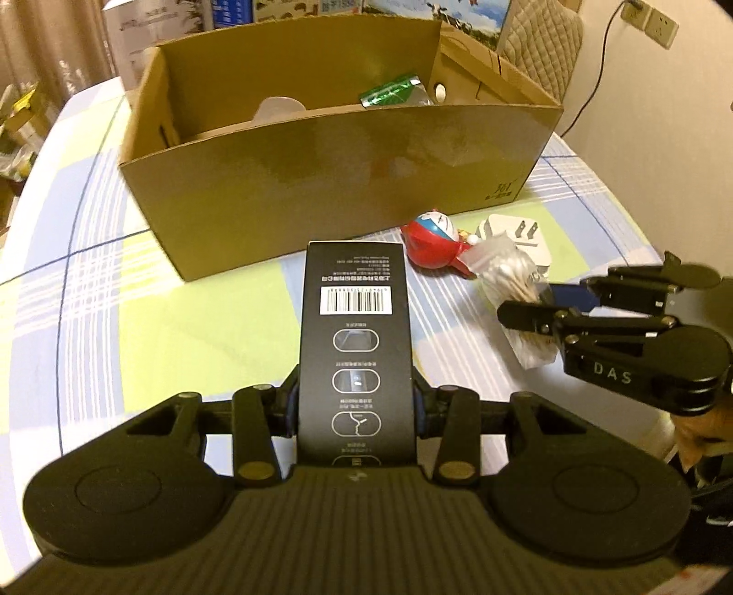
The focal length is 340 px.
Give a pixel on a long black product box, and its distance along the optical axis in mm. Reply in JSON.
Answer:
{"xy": [356, 338], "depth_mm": 125}

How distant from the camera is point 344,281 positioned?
13.6cm

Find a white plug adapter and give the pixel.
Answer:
[517, 238]

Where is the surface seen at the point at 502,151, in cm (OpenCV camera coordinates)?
(12.1, -11.6, 25.1)

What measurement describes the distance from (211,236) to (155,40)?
0.334 meters

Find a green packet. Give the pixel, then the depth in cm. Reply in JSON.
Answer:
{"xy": [390, 92], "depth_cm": 37.2}

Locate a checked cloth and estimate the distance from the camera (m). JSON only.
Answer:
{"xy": [114, 298], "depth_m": 0.239}

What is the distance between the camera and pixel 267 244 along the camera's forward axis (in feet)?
0.829

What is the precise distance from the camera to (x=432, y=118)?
0.197 m

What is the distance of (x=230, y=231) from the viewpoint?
225 millimetres

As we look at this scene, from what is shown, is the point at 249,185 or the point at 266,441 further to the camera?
the point at 249,185

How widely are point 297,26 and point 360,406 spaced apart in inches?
14.12

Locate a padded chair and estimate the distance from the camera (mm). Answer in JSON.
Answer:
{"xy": [541, 32], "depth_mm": 586}

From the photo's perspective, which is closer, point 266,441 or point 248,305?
point 266,441

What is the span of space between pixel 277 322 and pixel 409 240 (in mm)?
115

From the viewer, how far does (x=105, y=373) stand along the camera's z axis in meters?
0.206

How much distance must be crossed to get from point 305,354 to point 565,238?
323mm

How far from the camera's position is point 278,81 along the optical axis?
1.072ft

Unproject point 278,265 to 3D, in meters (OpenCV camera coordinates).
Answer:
(-0.063, -0.020, 0.269)

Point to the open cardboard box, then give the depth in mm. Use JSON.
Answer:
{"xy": [330, 165], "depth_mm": 206}

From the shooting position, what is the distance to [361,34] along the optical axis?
306mm

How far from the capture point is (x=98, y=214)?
280mm
